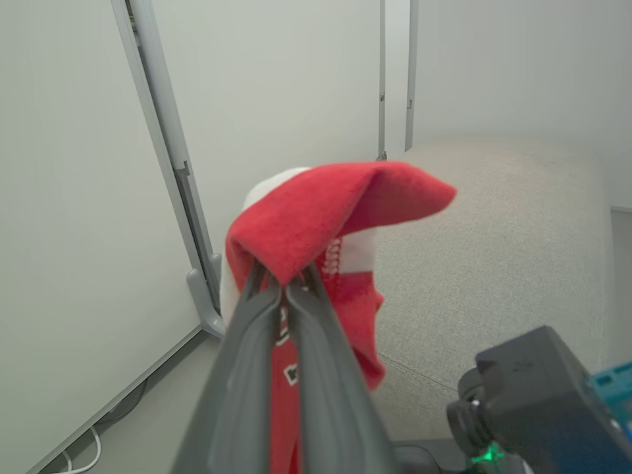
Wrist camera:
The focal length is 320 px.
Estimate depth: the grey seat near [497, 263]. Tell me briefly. In camera coordinates, the grey seat near [497, 263] has a depth of 50.8 cm.
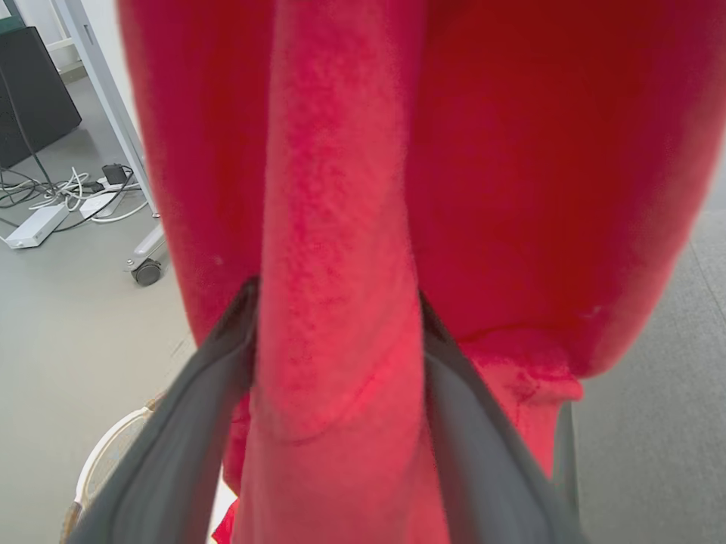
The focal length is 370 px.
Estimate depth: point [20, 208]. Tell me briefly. In camera coordinates, point [20, 208] has a depth of 113.7 cm.
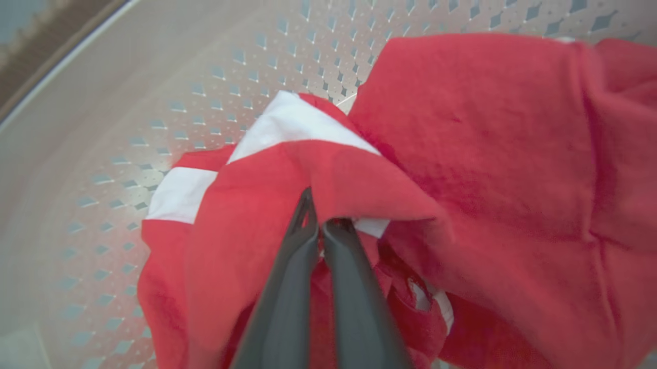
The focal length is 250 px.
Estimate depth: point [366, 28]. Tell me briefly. In camera coordinates, point [366, 28] has a depth of 14.0 cm.
